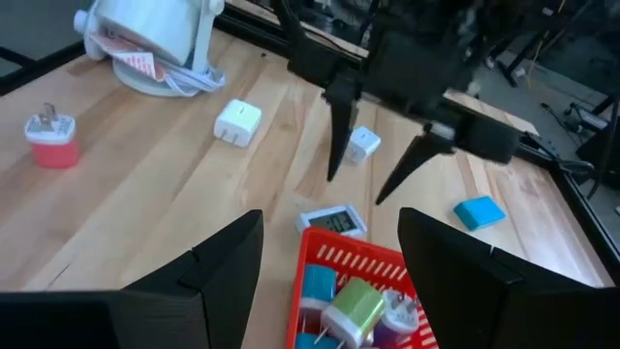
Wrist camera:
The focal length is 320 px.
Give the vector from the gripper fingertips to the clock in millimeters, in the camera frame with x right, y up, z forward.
(12, -29, 195)
